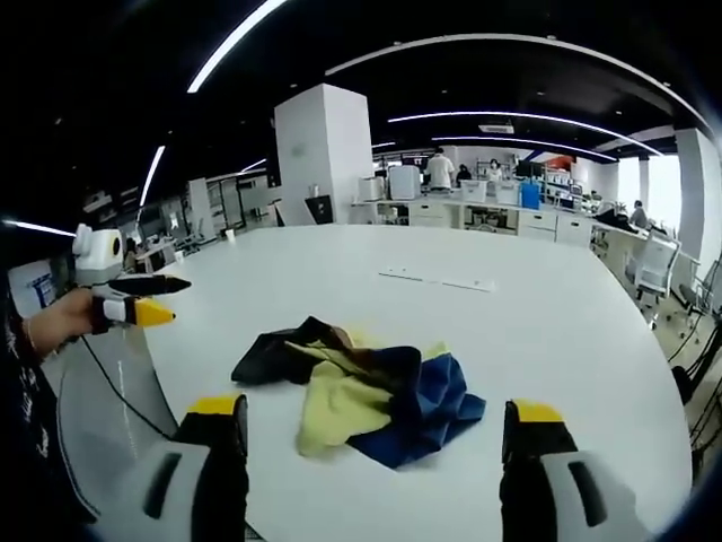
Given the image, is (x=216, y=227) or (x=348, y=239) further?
(x=216, y=227)

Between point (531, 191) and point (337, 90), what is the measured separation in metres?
2.71

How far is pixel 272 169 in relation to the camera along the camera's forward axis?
3.18 m

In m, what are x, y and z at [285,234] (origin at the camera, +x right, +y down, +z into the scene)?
(-0.538, -0.350, 1.390)

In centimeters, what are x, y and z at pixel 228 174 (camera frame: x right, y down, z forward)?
(-406.4, -328.1, 525.5)

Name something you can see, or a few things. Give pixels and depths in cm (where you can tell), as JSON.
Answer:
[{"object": "faint pale strip", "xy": [438, 279], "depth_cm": 57.1}, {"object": "large white table", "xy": [542, 328], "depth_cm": 35.0}, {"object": "chair", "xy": [652, 265]}, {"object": "garment", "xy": [361, 390], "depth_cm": 25.4}]

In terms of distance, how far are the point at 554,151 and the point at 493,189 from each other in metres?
4.98

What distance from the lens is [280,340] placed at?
34.6 centimetres

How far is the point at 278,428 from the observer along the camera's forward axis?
237mm

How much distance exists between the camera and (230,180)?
17.650ft

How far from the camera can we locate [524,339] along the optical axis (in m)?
0.34

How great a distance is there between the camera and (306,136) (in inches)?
102.34

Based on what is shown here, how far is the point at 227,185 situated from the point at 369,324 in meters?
7.08

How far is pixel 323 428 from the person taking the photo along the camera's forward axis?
215 millimetres

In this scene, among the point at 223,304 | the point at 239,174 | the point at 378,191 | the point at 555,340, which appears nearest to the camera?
the point at 555,340

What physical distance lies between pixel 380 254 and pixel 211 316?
55.8 centimetres

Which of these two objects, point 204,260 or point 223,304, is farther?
point 204,260

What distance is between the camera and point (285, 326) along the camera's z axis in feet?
1.45
